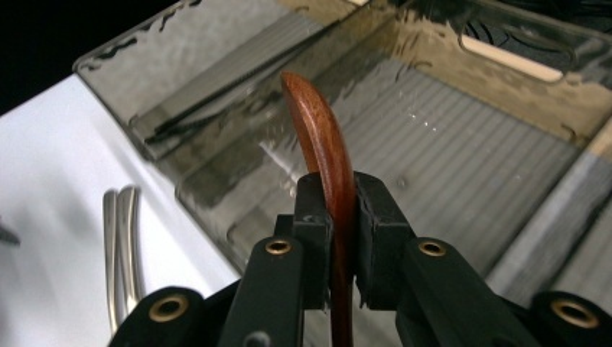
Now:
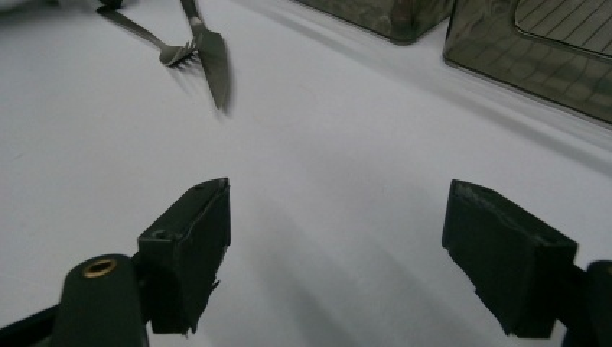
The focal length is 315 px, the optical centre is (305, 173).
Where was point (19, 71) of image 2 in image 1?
out of view
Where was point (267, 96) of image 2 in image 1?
out of view
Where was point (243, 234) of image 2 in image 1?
out of view
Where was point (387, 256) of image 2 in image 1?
out of view
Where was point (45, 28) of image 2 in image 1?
out of view
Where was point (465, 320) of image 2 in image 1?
out of view
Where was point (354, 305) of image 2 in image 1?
out of view
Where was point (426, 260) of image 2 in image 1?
out of view
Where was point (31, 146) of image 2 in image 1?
out of view
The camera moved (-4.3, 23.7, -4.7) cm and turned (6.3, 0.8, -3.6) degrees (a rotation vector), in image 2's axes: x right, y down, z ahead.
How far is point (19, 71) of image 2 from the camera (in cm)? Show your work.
In image 1: out of view, so can't triangulate
Estimated depth ≈ 25.6 cm
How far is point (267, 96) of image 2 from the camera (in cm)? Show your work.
In image 1: out of view, so can't triangulate
Estimated depth ≈ 19.6 cm
